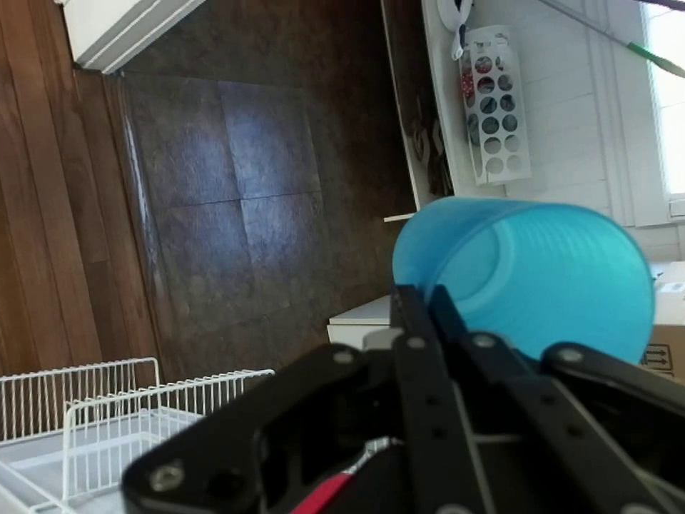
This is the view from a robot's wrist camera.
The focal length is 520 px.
For this image, determine the depth of the surface at [16, 71]. Answer in m.
0.99 m.
Looking at this photo, what's the depth of the surface at [21, 37] (m)?
1.00 m.
please estimate depth for the surface at [179, 43]
Answer in m.
1.26 m.
Does the gap between the lens and the surface at [632, 225] exceed 4 m? Answer yes or no.
No.
In the actual world, the surface at [290, 175] is how far from the surface at [21, 37] (m)?
0.71 m.
Does the surface at [512, 128] fall at a range of less than 0.7 m from the camera? Answer yes or no.
No.
